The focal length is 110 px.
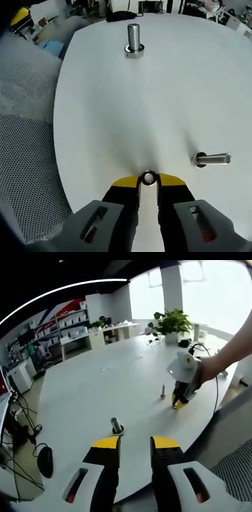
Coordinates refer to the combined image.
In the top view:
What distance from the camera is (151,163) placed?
123 mm

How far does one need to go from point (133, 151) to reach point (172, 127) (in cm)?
5.8

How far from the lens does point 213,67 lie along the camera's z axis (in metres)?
0.149

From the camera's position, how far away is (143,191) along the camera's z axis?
4.50 inches

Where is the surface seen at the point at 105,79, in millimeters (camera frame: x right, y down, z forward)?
(-35, -75, 170)

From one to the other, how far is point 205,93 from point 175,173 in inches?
5.09

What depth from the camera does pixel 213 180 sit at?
10.0cm

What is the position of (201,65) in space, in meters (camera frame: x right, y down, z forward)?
(0.140, -0.120, 0.154)

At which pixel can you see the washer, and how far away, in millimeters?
(148, 178), 115 millimeters

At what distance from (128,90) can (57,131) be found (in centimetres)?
13.1

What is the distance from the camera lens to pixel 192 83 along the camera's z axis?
144 millimetres

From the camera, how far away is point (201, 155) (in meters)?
0.102

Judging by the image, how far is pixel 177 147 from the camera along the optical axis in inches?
4.82

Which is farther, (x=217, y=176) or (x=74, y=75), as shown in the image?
(x=74, y=75)

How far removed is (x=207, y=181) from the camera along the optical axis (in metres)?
0.102

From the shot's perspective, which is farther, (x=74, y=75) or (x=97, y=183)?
(x=74, y=75)

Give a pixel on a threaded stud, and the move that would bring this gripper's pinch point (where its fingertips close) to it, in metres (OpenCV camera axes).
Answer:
(134,38), offset (-0.023, -0.198, 0.014)

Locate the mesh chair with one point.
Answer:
(14, 131)

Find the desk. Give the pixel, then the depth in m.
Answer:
(177, 79), 0.151 m

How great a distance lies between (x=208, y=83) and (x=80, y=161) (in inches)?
9.21

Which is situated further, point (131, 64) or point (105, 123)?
point (131, 64)
